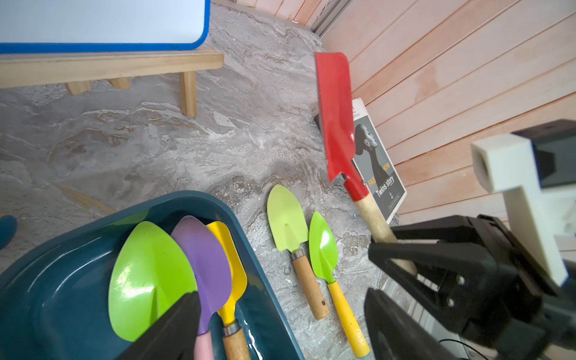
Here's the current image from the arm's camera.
> Reading this photo right to left, which comes first, the yellow shovel located at (235, 340) or the red shovel located at (334, 89)?
the red shovel
> Which would be the incorrect pick if the instruction was 'take the one on the right in this view', the purple shovel located at (196, 240) or the red shovel located at (334, 89)?
the purple shovel
> Scanning the image from left to right, would you reach the purple shovel located at (196, 240) before or after the gripper?
before
